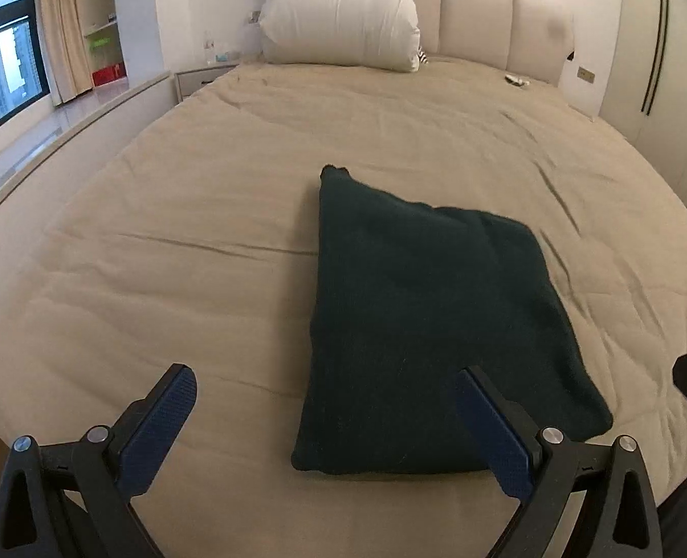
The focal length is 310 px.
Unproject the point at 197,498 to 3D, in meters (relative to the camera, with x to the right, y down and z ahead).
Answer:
(-0.092, 0.142, 0.152)

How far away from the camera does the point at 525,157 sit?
21.63 inches

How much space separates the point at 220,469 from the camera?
0.168 meters

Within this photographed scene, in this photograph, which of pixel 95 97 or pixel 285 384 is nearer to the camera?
pixel 285 384

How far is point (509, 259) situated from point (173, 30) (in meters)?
2.051

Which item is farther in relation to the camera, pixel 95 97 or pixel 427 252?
pixel 95 97

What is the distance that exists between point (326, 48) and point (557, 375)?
1164mm

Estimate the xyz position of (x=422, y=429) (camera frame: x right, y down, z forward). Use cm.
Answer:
(4.9, 9.1, 17.2)

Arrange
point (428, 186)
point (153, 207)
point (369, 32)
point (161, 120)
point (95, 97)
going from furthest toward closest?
point (95, 97) > point (369, 32) > point (161, 120) > point (428, 186) > point (153, 207)

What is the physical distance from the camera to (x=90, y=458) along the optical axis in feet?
0.155

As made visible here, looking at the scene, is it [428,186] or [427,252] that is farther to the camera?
[428,186]

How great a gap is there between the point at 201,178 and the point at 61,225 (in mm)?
227

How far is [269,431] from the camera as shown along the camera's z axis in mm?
191

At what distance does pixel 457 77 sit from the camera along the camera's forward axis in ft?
3.382

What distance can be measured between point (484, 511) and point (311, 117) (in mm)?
651

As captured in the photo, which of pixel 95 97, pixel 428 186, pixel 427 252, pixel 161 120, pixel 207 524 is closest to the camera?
pixel 207 524

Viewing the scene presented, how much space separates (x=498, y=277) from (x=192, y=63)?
1943 mm

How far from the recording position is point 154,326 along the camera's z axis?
0.233 m

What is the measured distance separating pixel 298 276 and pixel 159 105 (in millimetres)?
1714

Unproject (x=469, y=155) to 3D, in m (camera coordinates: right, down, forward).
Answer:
(0.228, -0.221, 0.509)

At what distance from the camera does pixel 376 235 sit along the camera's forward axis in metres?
0.263

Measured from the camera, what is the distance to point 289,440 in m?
0.188

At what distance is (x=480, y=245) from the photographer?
0.277m
